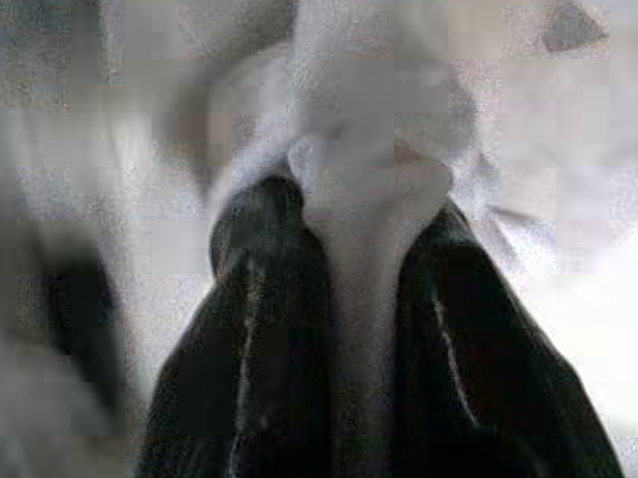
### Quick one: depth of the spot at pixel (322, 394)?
approximately 2.5 inches

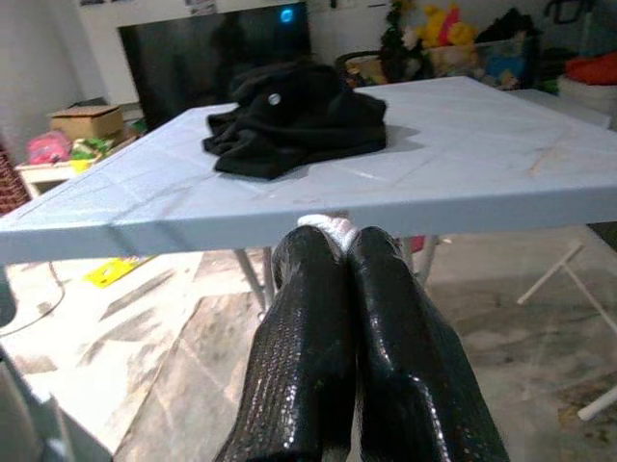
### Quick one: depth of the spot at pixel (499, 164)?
approximately 17.3 inches

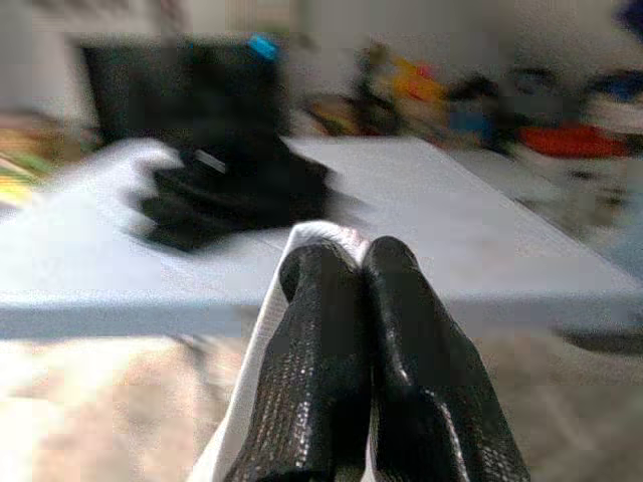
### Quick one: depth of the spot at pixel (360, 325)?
approximately 2.6 inches

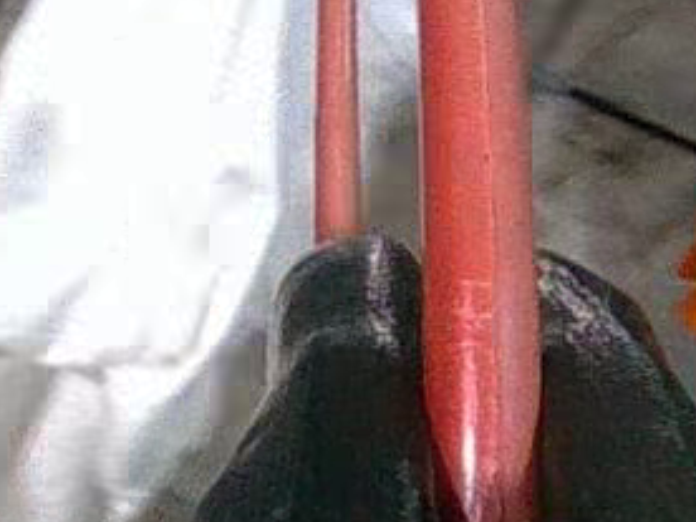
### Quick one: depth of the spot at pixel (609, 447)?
approximately 2.4 inches

